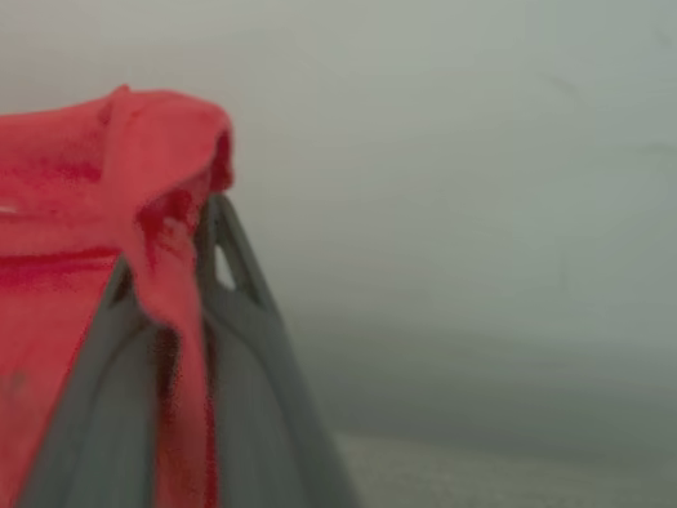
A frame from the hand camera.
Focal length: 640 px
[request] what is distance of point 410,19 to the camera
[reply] Estimated at 23 centimetres.
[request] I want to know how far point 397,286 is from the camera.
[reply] 35 centimetres, roughly.
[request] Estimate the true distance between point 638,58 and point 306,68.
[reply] That's roughly 12 centimetres.
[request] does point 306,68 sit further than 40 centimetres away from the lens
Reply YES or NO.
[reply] NO.
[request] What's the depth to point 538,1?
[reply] I'd estimate 23 centimetres.
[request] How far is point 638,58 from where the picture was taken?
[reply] Close to 25 centimetres.
